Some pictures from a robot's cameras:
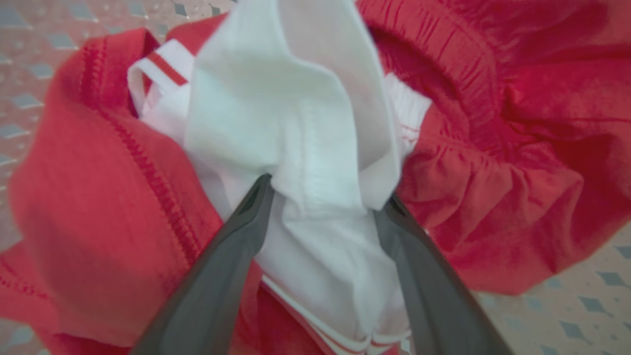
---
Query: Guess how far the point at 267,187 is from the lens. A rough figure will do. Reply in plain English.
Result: The camera is 9 centimeters from the point at 267,187.
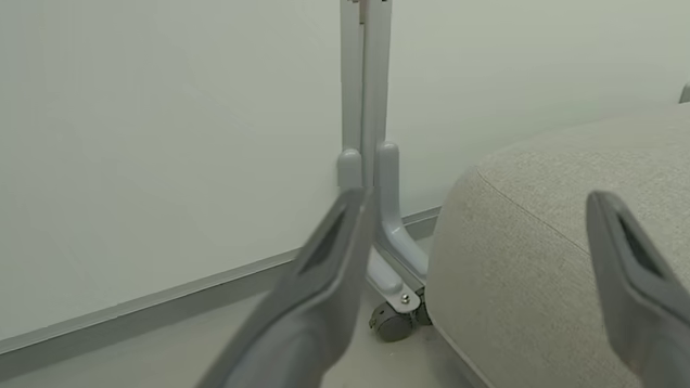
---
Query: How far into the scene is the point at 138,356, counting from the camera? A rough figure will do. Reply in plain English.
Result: Around 81 centimeters.
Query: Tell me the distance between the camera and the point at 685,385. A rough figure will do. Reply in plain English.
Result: Maybe 6 centimeters.
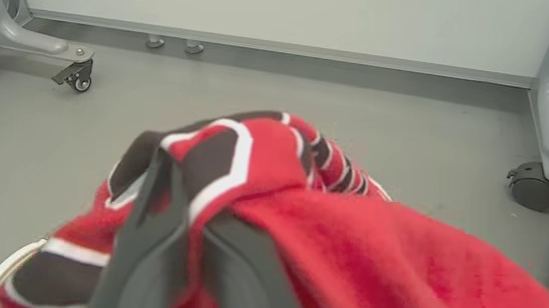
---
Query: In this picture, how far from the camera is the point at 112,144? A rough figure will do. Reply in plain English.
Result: Its depth is about 77 centimeters.
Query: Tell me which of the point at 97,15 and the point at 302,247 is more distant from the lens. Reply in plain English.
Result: Farther: the point at 97,15
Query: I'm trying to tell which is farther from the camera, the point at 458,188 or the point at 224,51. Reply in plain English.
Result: The point at 224,51 sits farther back.
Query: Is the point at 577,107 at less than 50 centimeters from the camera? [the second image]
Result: No
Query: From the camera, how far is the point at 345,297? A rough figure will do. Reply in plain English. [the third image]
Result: Approximately 9 centimeters.
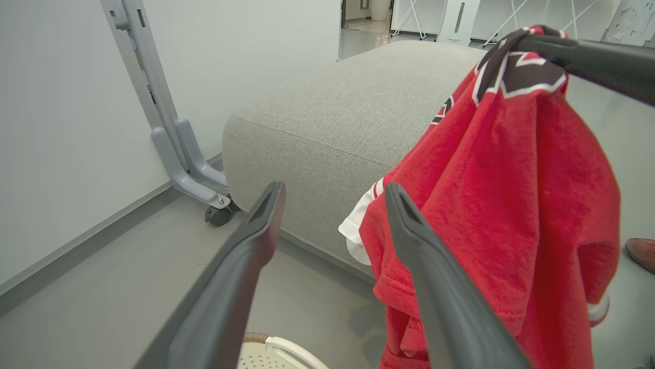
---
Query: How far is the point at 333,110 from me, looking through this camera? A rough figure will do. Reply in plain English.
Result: 45 centimeters or so.
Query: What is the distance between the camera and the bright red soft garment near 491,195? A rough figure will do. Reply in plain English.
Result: Looks like 14 centimeters.
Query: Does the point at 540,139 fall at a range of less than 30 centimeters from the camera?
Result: Yes
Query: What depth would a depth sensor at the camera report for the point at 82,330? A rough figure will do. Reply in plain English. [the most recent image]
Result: Looks like 45 centimeters.
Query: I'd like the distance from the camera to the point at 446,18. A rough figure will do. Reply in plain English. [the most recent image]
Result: 268 centimeters, roughly.
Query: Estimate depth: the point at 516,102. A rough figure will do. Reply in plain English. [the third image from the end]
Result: Estimated at 97 centimeters.
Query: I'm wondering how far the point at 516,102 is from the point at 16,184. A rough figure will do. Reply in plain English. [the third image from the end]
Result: Roughly 76 centimeters.
